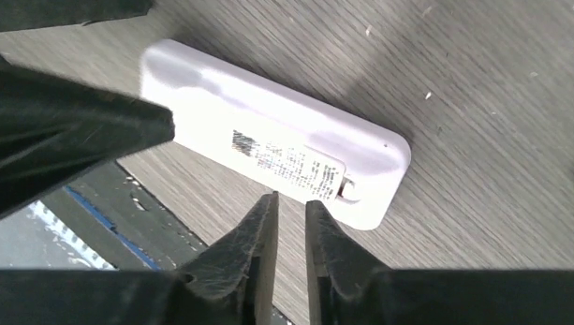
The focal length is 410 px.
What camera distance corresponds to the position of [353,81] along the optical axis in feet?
0.554

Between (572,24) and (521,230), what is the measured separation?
0.085m

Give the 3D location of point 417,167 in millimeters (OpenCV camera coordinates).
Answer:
(57, 2, 175)

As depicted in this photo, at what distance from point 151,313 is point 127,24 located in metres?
0.198

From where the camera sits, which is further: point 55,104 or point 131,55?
point 131,55

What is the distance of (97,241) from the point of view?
1.046ft

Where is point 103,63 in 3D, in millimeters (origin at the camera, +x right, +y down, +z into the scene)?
(-102, -55, 227)

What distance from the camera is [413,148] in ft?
0.563

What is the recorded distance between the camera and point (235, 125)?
0.179 m

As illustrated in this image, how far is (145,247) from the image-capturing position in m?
0.301

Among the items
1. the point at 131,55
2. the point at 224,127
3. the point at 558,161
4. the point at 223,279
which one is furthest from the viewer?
the point at 131,55

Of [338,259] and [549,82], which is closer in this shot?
[338,259]

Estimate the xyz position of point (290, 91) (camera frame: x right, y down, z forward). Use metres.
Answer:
(0.002, -0.031, 0.175)

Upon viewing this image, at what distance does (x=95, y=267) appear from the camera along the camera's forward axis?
344mm

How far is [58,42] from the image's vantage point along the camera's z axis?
235 millimetres

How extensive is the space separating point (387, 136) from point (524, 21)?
2.42 inches

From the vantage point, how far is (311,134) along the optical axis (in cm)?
16.8

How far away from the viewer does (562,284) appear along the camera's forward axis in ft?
0.109

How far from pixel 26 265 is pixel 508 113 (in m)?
0.444

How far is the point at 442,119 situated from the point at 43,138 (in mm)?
144

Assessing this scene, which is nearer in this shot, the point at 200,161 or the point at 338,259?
the point at 338,259

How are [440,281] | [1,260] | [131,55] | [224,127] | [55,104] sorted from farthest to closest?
[1,260]
[131,55]
[224,127]
[55,104]
[440,281]

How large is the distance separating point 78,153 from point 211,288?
104mm
